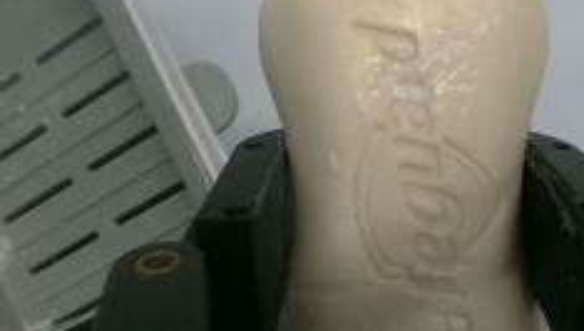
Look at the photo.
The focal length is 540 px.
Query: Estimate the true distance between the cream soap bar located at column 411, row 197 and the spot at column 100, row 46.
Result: Just about 10.0 cm.
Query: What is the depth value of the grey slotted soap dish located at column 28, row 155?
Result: Somewhere near 15.5 cm.
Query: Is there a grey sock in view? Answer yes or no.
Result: no
